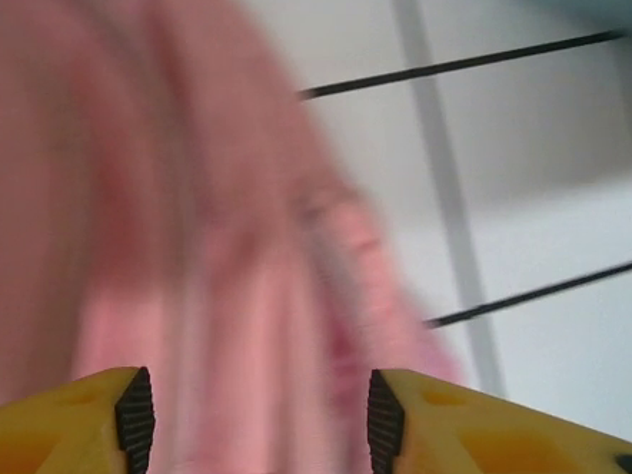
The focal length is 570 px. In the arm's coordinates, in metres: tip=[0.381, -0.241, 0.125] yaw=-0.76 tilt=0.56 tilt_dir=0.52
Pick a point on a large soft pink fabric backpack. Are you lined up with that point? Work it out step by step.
Large soft pink fabric backpack: at (69, 175)
Where the gripper would land: (202, 307)
Gap right in the picture ≈ -0.046 m
Gap up in the picture ≈ 0.047 m
Picture right, in the arm's axes = (cos(yaw), sin(yaw)) = (cos(-0.76), sin(-0.76)) = (0.725, -0.689)
Picture up, in the arm's axes = (-sin(yaw), cos(yaw)) = (0.689, 0.725)
Move = gap right · picture right + gap up · picture up = -0.046 · (0.725, -0.689) + 0.047 · (0.689, 0.725) = (-0.001, 0.066) m
New position = tip + move = (0.381, -0.241) + (-0.001, 0.066) = (0.380, -0.175) m
Length of the move = √((-0.001)² + 0.066²) = 0.066 m
Lined up (within 0.02 m)? 0.066 ≥ 0.02, so no
